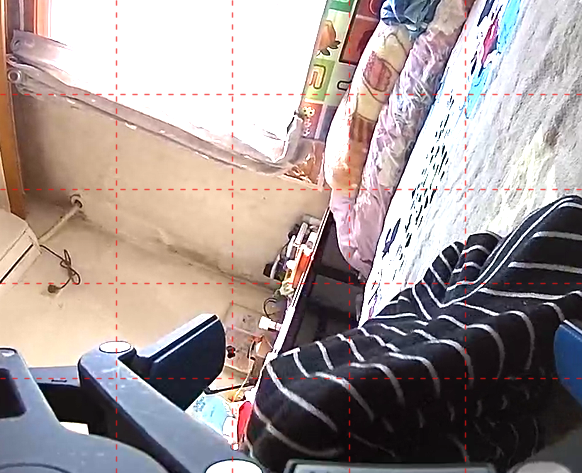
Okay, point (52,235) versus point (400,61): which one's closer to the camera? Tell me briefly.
Point (400,61) is nearer the lens.

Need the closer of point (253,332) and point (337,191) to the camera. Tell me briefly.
Point (337,191) is closer to the camera.

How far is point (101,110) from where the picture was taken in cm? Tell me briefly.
Looks like 212 cm.

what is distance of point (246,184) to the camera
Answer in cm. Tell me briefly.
Its depth is about 230 cm.

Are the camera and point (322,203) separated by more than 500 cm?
No

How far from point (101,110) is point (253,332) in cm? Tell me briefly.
The distance is about 121 cm.

